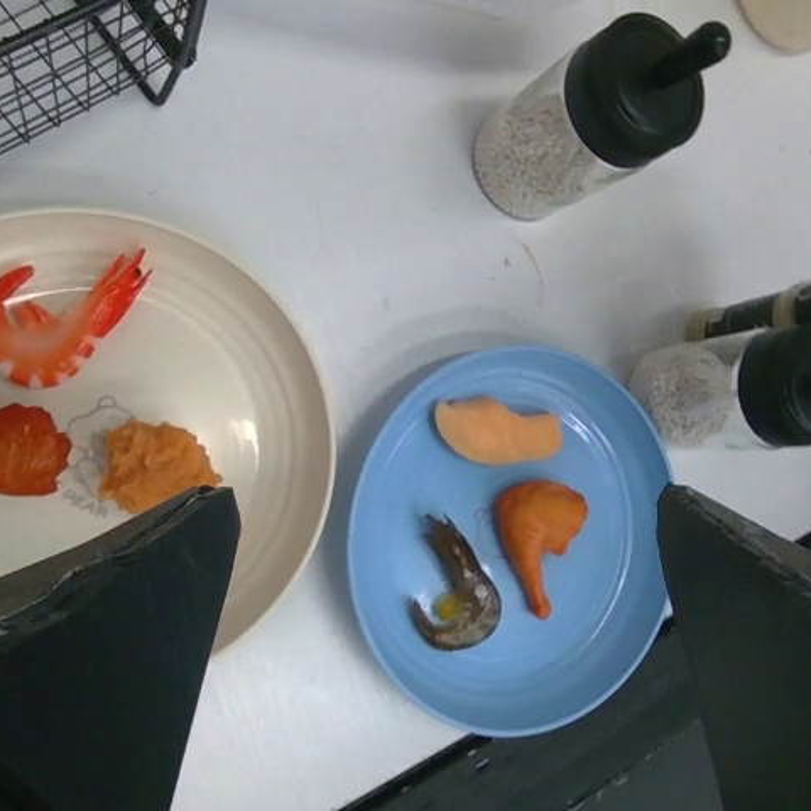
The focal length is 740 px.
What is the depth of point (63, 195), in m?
0.32
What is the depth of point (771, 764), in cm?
9.6
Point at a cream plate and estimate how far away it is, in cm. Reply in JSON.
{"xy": [232, 372], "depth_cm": 33.7}
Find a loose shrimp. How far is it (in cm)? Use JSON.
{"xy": [54, 321], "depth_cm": 29.9}
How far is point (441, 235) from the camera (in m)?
0.40
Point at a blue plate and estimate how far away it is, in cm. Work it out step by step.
Position in the image: (401, 507)
Edge pixels: (506, 347), (511, 735)
Apparent span = sqrt((511 - 506)**2 + (735 - 347)**2) = 388 px
True span ~ 20.0 cm
Depth = focal length * true span / apparent span = 740 * 20.0 / 388 = 38.1 cm
